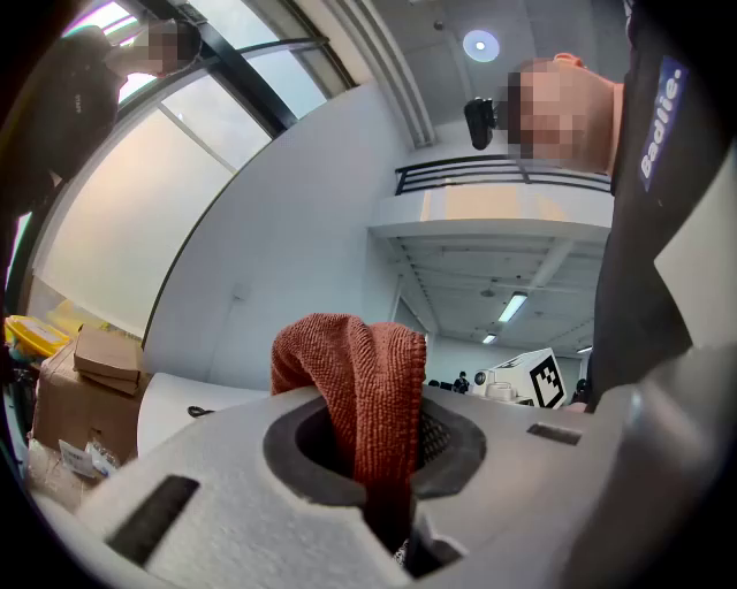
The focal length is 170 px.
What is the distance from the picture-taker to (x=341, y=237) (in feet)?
4.808

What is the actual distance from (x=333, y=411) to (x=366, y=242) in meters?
1.835

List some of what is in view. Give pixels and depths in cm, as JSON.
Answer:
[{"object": "cloth", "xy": [363, 381], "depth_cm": 7.2}]

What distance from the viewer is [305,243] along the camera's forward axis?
3.807ft

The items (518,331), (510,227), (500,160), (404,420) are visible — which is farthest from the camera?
(518,331)

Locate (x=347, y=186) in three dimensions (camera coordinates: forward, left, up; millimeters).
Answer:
(1443, 205, 981)

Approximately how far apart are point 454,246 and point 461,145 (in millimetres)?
1879

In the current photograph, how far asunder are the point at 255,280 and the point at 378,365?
1052 millimetres

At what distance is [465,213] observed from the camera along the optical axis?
1.274 meters

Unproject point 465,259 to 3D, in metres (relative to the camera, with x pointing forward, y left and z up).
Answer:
(2.078, -1.255, 0.447)

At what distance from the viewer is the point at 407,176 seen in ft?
6.965

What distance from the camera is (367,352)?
3.13 inches

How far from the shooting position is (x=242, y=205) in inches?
29.81

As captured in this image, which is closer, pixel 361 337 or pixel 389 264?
pixel 361 337

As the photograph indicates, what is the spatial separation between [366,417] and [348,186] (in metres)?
1.750

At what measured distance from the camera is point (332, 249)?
1.393m

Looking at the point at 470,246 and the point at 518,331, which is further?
the point at 518,331

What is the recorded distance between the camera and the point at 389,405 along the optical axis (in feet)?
0.221
